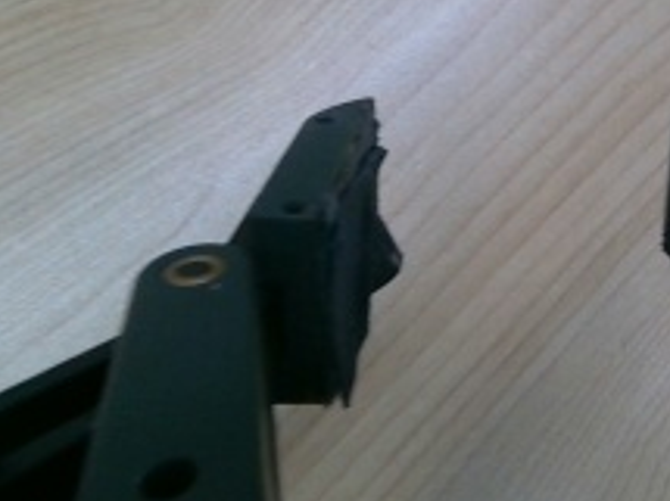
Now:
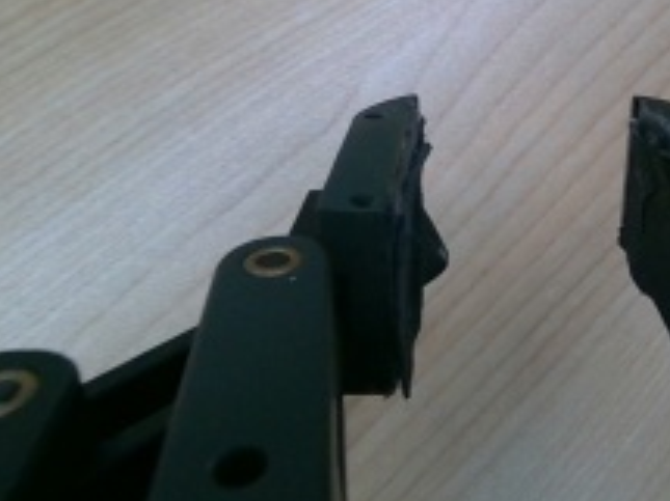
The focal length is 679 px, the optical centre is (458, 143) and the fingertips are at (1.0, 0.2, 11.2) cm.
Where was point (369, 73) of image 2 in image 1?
[226, 170]
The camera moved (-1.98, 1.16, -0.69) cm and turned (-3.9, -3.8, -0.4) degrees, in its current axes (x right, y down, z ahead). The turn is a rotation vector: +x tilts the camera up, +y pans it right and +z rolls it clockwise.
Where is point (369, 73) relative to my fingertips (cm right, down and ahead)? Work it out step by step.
Match in image 1: (226, 170)
Lens distortion: small
Corrected for the turn = (226, 170) rotated by (3.9, 3.8, 0.4) degrees = (275, 122)
Parallax in x = 275 − 369 = -94 px
Pixels from centre = 275 − 458 = -183 px
Depth = (focal length × move right − pixels from centre × move ahead) ÷ parallax = (679 × (-1.98) − (-183) × (-0.69)) ÷ (-94) = (-1344.42 − 126.27) ÷ (-94) = -1470.69 ÷ (-94) = 15.6 cm
Right of the camera = (x − centre x) × depth ÷ focal length = (369 − 458) × 15.6 ÷ 679 = -2.0 cm
Down from the camera = (y − centre y) × depth ÷ focal length = (73 − 143) × 15.6 ÷ 679 = -1.6 cm
Offset = (right, down, depth) − fingertips = (-2.0, -1.6, 15.6) − (1.0, 0.2, 11.2) = (-3.0, -1.8, 4.4) cm
Between the fingers? no
